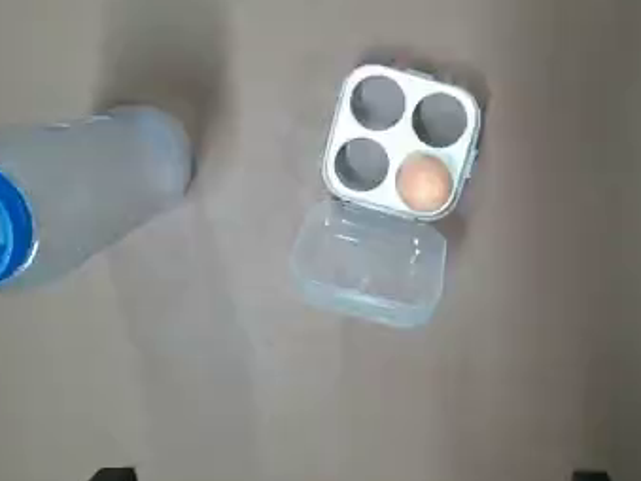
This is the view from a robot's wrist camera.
What depth does the camera see the egg carton near [398, 114] at? A rough figure will do.
About 55 centimetres

Let's figure out how wide the brown egg near [422, 180] is. A rough figure will do.
About 4 centimetres

Work out how far the brown egg near [422, 180] is from the camera's viewpoint. A rough figure will do.
About 53 centimetres

To pick up the egg carton near [398, 114], how wide is it across? A rough figure will do.
About 11 centimetres

